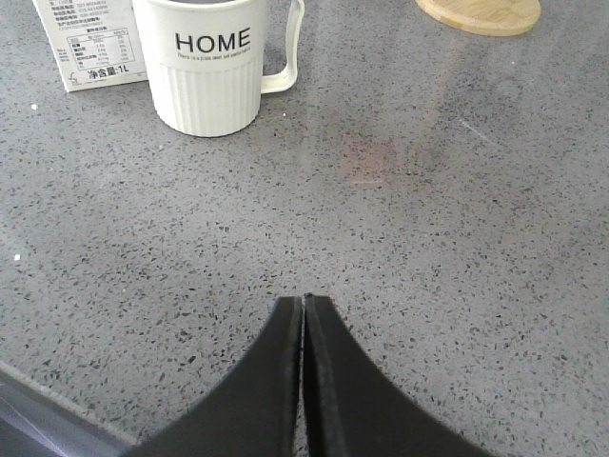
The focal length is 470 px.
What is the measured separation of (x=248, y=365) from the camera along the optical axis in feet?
0.265

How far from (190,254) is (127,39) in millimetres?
167

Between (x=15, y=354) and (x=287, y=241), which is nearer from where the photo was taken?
(x=15, y=354)

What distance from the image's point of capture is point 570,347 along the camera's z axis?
253 millimetres

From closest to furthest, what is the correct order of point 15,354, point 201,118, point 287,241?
point 15,354
point 287,241
point 201,118

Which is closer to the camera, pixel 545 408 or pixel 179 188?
pixel 545 408

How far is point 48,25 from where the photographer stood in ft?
0.984

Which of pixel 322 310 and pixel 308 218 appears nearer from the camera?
pixel 322 310

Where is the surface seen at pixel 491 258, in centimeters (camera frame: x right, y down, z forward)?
(11.6, 2.5, 28.7)

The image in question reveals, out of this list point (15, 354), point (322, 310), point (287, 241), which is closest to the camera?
point (322, 310)

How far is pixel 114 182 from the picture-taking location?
0.962 feet

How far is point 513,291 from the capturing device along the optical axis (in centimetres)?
27.2

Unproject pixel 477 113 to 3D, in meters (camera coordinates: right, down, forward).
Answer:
(0.142, -0.084, 0.382)

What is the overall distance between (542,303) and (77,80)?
0.339 meters

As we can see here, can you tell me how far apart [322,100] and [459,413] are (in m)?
0.244

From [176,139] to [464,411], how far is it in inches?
9.49

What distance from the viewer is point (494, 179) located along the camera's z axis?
334 mm

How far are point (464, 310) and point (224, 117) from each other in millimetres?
194

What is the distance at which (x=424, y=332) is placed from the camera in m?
0.249

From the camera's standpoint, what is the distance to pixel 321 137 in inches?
13.51

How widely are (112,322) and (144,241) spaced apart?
0.050m

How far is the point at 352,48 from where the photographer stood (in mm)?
426

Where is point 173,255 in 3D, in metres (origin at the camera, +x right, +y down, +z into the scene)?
(-0.072, 0.022, 0.264)
